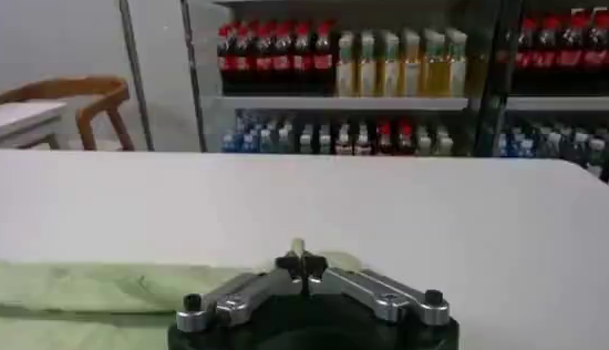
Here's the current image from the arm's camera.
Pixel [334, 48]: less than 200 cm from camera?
Yep

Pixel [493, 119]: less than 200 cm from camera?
Yep

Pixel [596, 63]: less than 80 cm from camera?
Nope

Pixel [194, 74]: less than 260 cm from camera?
Yep

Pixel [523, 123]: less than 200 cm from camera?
Yep

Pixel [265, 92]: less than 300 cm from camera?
Yep

